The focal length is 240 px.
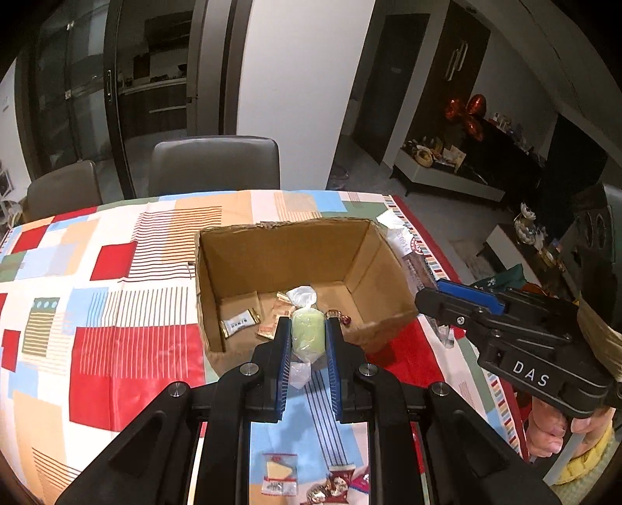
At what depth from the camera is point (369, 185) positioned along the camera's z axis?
7.382ft

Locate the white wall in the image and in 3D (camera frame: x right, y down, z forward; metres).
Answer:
(299, 70), at (-0.041, -0.978, 0.914)

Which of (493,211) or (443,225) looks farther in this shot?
(493,211)

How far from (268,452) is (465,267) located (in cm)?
204.5

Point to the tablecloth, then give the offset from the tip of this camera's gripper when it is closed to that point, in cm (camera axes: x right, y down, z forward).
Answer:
(117,311), offset (-32.5, 4.6, 17.5)

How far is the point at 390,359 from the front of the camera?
34.8cm

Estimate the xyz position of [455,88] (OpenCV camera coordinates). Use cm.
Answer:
(152.5, -182.2, 161.5)

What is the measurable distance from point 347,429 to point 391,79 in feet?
10.608

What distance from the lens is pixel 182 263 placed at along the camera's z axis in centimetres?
39.8

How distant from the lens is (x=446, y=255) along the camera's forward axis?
1763 mm

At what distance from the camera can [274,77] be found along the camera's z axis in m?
0.921

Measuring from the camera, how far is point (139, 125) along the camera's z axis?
7.238ft

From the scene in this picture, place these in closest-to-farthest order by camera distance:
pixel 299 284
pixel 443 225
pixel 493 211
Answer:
pixel 299 284, pixel 443 225, pixel 493 211

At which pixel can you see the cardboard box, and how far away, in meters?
(296, 256), 0.333 meters

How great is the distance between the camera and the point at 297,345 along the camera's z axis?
109 mm

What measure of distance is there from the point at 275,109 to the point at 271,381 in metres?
1.324

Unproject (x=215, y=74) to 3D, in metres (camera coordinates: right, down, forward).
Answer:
(-0.495, -1.010, 0.903)

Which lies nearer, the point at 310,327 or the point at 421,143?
the point at 310,327

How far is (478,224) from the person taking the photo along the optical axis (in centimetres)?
232.5

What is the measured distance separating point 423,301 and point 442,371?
301 millimetres
